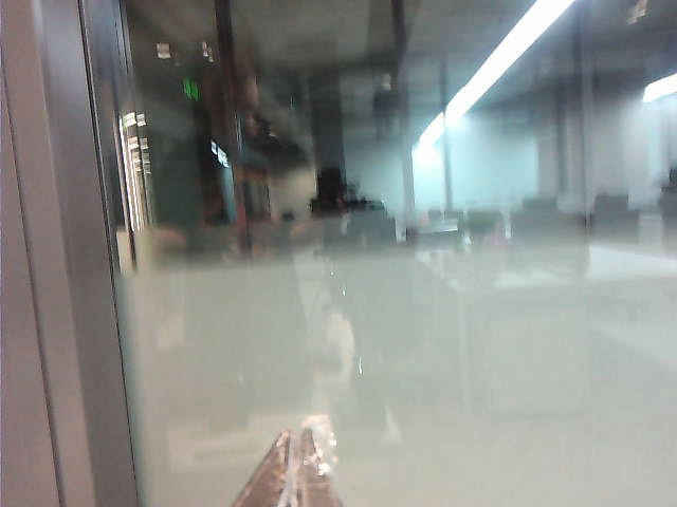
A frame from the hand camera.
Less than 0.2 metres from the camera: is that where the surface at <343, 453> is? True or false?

False.

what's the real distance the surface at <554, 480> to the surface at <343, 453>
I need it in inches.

7.1 inches.

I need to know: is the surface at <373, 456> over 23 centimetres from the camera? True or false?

True.

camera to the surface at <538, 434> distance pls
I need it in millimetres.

403 millimetres.

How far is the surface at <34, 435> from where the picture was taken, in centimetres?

38.7 centimetres.

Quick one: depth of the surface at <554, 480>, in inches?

16.0 inches.

